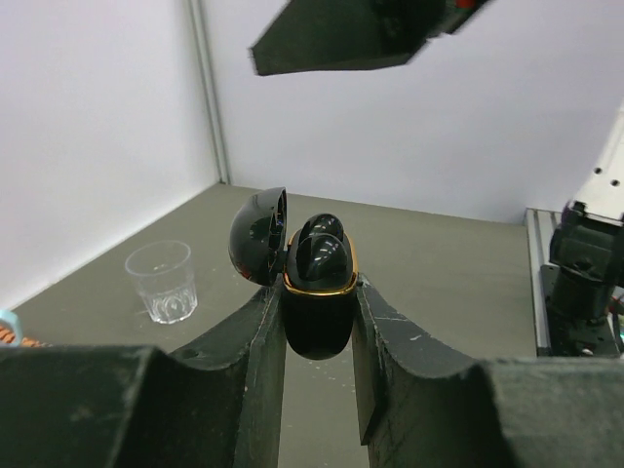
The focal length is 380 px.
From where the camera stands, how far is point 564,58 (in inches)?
24.38

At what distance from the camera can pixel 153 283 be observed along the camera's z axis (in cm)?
48.3

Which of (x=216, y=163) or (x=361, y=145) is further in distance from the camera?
(x=216, y=163)

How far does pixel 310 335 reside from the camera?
0.123 m

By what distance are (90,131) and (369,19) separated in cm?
64.8

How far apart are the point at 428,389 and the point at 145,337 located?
52.9 cm

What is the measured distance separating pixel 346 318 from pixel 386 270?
1.628 ft

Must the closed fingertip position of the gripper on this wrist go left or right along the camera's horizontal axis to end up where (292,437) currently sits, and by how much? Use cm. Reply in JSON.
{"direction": "left", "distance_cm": 2.5}

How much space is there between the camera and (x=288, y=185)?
953mm

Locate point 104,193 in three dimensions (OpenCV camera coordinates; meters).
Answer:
(-0.399, -0.077, 0.711)

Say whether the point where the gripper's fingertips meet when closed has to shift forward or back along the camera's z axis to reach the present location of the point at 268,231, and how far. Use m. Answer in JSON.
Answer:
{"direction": "back", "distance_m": 0.027}

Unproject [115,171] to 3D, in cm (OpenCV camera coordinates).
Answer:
(-38.6, -12.1, 72.4)

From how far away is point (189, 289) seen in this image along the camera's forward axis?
52.3 cm

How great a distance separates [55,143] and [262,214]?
0.653 meters

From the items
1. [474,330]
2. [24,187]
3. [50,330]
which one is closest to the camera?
[474,330]

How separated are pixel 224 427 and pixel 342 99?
802mm

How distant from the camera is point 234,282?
59.9 cm

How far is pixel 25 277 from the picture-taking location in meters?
0.603

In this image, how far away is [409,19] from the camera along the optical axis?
0.179m

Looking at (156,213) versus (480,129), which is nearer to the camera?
(480,129)

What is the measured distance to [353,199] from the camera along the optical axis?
0.895 metres

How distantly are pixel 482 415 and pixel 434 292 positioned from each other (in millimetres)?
549

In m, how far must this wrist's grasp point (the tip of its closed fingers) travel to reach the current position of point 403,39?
0.126

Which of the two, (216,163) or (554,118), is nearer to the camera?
(554,118)

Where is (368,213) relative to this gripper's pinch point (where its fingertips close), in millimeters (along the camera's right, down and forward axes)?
(104, -63, 635)

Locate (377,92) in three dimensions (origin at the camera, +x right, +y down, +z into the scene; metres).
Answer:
(0.121, -0.284, 0.758)

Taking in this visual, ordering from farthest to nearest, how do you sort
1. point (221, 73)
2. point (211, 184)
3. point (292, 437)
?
point (211, 184) > point (221, 73) > point (292, 437)
